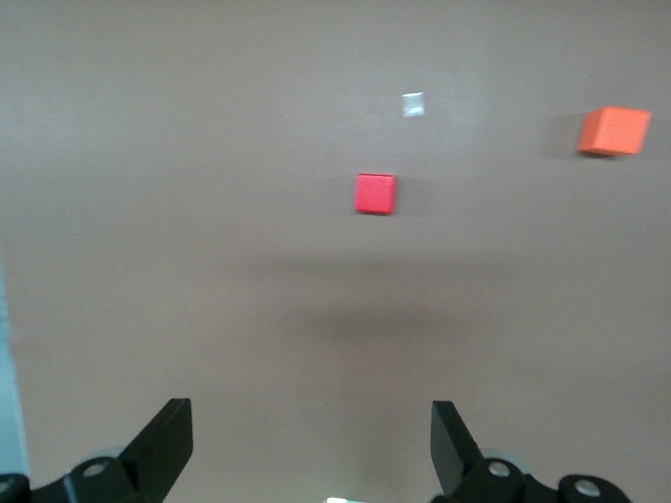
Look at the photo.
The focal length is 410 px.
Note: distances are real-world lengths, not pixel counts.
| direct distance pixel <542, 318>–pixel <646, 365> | 16.1 centimetres |
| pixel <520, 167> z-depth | 54.4 centimetres |
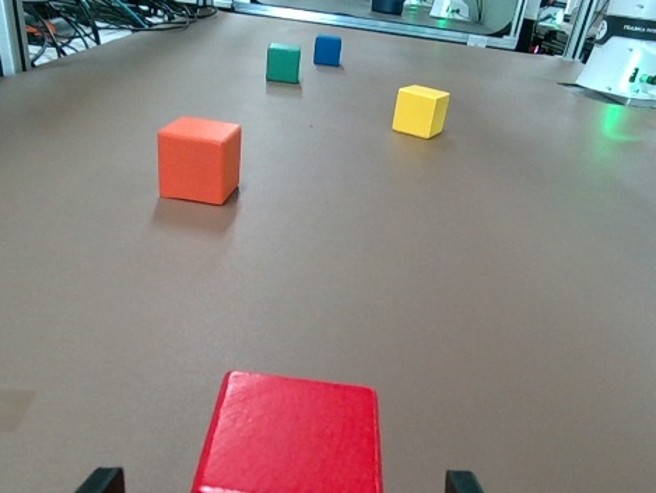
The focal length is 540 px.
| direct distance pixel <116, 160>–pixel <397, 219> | 24.5 centimetres |
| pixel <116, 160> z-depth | 46.6 centimetres |
